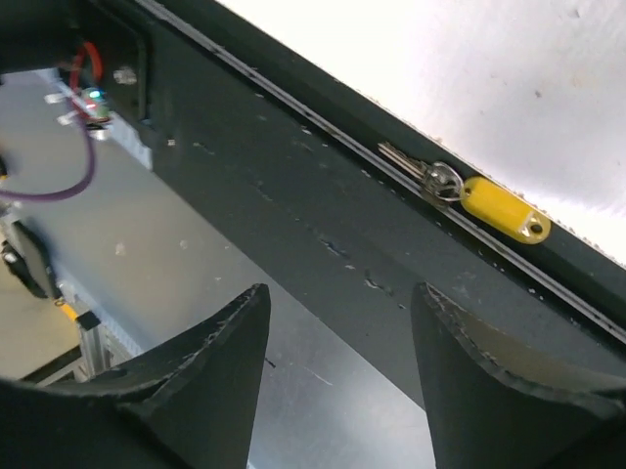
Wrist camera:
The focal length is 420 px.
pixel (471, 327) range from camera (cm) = 9.6
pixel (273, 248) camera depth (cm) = 31.0
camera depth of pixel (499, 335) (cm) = 9.0
